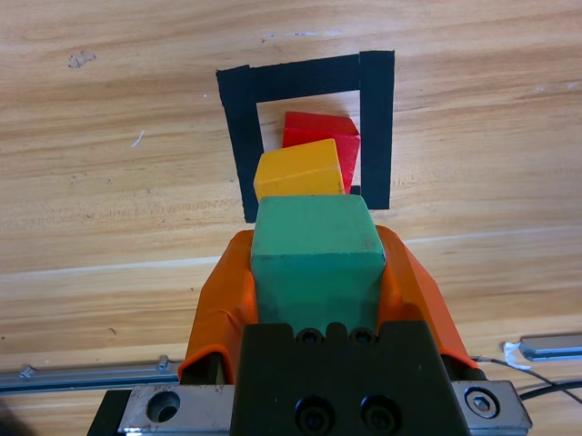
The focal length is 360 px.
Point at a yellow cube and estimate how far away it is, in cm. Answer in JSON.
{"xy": [300, 170], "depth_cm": 15.5}
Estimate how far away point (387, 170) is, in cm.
23.7
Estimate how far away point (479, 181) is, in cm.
24.0
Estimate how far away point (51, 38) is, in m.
0.199
